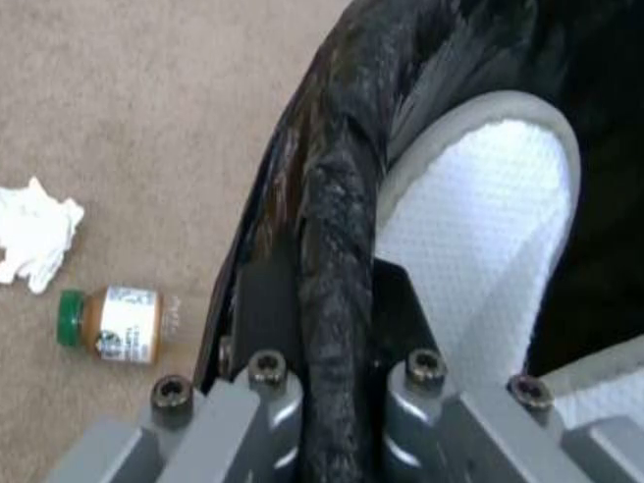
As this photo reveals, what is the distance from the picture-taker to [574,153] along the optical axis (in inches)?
7.54

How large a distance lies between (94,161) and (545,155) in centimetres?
50.8

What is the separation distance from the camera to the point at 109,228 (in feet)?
1.672

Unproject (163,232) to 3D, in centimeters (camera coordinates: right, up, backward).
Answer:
(-18.2, 0.8, -53.3)

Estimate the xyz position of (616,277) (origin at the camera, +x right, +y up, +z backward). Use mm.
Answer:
(127, -12, -223)

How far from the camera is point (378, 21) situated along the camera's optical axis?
0.116 meters

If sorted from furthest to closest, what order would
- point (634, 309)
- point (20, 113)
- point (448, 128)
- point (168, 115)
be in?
point (168, 115) > point (20, 113) > point (634, 309) > point (448, 128)

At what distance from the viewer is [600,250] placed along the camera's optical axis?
0.728ft

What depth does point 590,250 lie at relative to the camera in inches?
8.82

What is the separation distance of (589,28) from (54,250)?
18.17 inches

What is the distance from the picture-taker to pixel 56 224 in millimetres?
463

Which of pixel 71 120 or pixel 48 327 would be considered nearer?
pixel 48 327

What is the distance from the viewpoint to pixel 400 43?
11.6 centimetres

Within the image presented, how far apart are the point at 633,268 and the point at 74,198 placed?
0.506m

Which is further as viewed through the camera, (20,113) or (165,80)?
(165,80)

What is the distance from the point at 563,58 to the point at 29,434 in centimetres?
42.7

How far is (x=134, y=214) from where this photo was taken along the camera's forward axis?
530 mm

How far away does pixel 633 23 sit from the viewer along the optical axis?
0.162 m

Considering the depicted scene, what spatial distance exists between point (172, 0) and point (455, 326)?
71.1 centimetres

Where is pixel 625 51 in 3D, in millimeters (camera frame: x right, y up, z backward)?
(99, 47, -170)

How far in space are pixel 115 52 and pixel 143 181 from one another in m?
0.190

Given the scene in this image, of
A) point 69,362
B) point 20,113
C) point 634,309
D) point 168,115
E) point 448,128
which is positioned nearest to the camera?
point 448,128

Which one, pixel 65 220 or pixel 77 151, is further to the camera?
pixel 77 151
